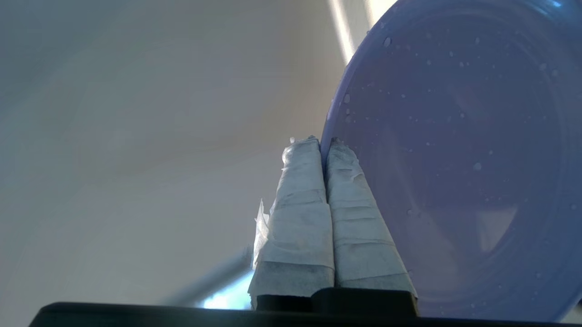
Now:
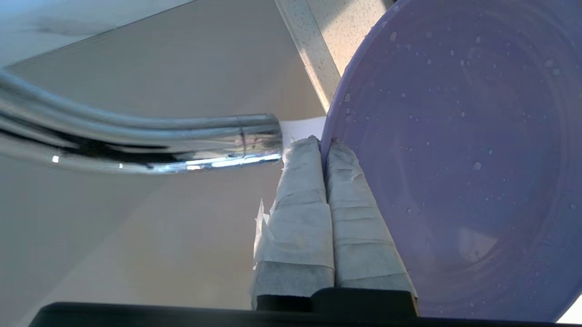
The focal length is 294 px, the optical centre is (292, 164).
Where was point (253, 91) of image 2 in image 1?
out of view
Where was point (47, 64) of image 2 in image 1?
out of view
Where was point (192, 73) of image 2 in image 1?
out of view
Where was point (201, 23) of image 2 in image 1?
out of view
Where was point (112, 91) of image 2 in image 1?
out of view
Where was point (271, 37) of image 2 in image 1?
out of view
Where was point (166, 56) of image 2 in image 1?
out of view
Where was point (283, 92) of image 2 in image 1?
out of view
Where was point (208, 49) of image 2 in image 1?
out of view
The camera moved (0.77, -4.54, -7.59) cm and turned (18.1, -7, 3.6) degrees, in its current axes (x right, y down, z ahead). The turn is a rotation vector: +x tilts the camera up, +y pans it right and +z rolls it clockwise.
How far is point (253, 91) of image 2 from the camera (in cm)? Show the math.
Same point in image 1: out of view, so can't triangulate
Depth by eye ~ 46.3 cm
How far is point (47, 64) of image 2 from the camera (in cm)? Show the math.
Same point in image 1: out of view, so can't triangulate
Depth by eye ~ 37.7 cm
